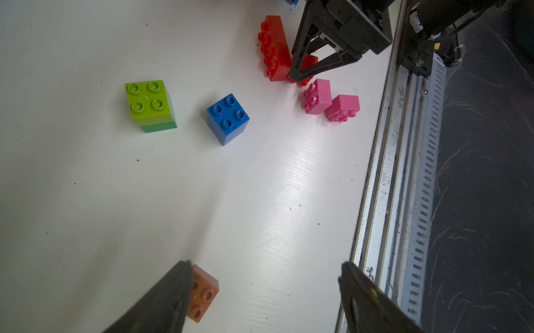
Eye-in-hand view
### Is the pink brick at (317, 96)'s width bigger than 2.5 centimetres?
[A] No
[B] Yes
B

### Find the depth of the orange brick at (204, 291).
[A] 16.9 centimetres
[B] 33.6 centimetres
A

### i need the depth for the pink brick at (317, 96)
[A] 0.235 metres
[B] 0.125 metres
A

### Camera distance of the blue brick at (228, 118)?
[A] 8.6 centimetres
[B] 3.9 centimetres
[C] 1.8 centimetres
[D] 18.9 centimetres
D

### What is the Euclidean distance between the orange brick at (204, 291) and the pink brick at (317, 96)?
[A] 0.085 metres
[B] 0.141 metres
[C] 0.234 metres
C

